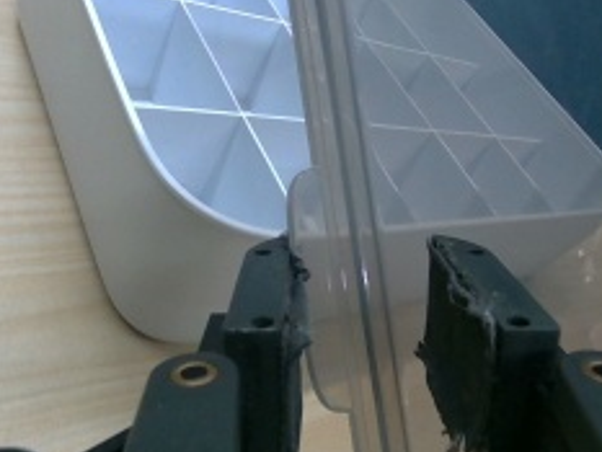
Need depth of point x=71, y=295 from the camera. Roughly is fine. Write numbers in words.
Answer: Two hundred ten millimetres
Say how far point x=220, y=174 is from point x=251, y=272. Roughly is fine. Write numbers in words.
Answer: One hundred fifty-seven millimetres
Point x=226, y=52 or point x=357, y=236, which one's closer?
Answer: Point x=357, y=236
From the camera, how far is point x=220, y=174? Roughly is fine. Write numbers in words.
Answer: Two hundred forty-five millimetres
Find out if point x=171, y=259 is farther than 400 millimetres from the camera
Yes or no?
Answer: No
